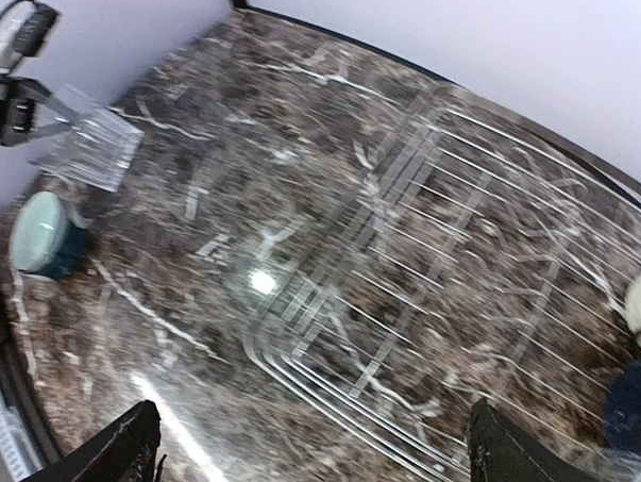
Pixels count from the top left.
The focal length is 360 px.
Q1. Roughly how far is point 563,276 from point 376,136 in the actual scene?
(a) 60 cm (b) 6 cm (c) 13 cm (d) 28 cm
A1. d

Q2. For this image, is the camera closer to point 533,179 or not, when compared with point 162,181?
(a) Yes (b) No
A2. a

Q3. Is point 376,136 farther from the camera than point 280,17, or is it the other way around?
(a) point 280,17 (b) point 376,136
A3. a

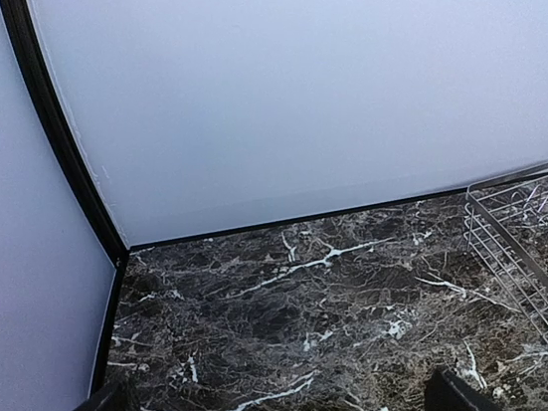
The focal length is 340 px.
Q4. Roughly how far is point 317,189 from point 280,375 in the actual scene?
(a) 33 cm (b) 15 cm (c) 7 cm (d) 73 cm
A4. a

Q5. For this image, is the camera closer to point 280,375 or not, when compared with point 304,254?
(a) No (b) Yes
A5. b

Q6. Is point 317,189 farther from the camera than point 35,278, or is it the other way around?
(a) point 317,189 (b) point 35,278
A6. a

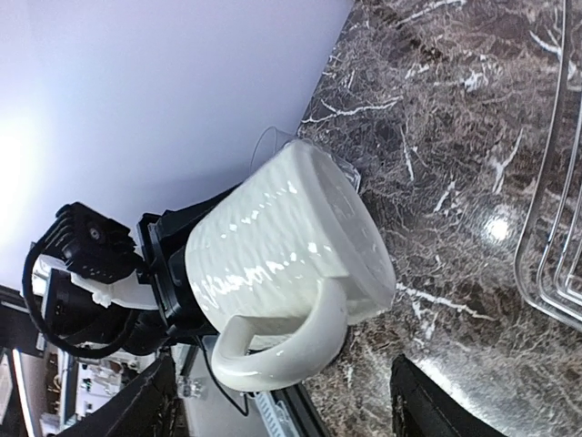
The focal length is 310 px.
Q7. Roughly how far is point 391,96 from point 185,386 in the actual scene?
(a) 52 cm (b) 31 cm (c) 88 cm (d) 18 cm
A7. c

Q8. For this image, is the camera closer to point 171,49 or not, when compared with point 439,188?
(a) Yes (b) No
A8. b

Q9. Is point 391,96 farther from the camera than point 159,380, or is it the other way around?
(a) point 391,96 (b) point 159,380
A9. a

